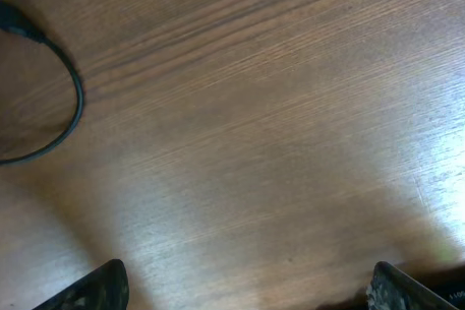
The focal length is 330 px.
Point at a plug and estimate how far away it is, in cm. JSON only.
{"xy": [2, 14], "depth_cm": 27.8}
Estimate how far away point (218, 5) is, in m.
0.271
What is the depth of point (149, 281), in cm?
39.8
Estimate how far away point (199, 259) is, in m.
0.379
